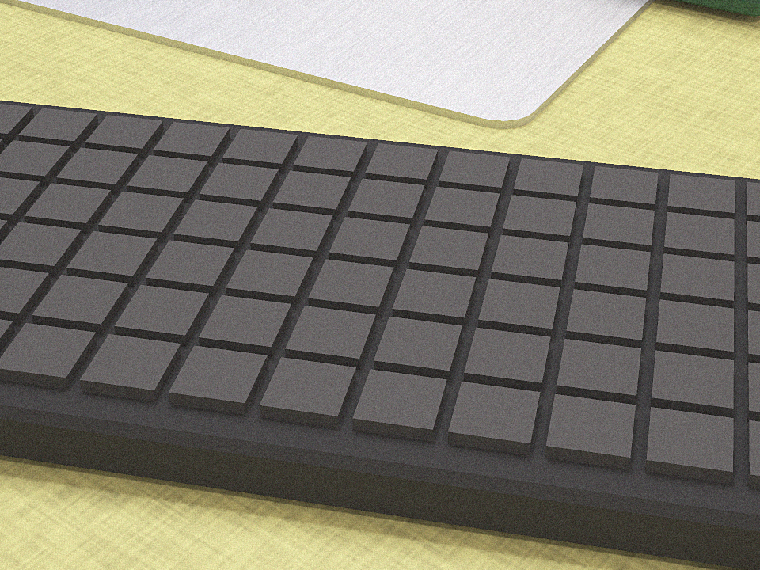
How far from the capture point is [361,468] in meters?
0.262

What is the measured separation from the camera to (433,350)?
0.286 meters

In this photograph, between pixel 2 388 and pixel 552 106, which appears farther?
pixel 552 106

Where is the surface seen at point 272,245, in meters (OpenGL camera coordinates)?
(-0.025, 0.009, -0.319)

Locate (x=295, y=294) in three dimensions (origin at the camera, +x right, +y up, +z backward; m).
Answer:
(-0.019, -0.002, -0.302)

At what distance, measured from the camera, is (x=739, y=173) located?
1.250ft

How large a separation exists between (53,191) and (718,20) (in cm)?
24.6

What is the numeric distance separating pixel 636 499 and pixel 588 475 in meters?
0.010

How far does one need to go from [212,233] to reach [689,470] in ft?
0.419

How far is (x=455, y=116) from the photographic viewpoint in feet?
1.336

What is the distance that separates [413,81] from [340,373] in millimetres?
166

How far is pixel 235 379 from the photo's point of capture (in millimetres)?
277

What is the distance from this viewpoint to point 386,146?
0.359 metres

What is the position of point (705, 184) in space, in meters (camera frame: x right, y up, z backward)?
(0.082, 0.025, -0.342)

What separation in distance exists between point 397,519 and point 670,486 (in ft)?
0.175

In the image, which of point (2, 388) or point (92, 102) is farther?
point (92, 102)

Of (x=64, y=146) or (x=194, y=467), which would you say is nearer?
(x=194, y=467)

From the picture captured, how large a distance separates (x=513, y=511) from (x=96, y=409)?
86 mm

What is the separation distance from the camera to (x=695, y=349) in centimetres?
28.7

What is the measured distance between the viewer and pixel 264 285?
0.305m

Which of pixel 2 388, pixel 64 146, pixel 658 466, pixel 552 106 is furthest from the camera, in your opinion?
pixel 552 106

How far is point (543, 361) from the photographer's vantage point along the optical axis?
282mm

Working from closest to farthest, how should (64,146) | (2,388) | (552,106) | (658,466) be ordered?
(658,466) < (2,388) < (64,146) < (552,106)
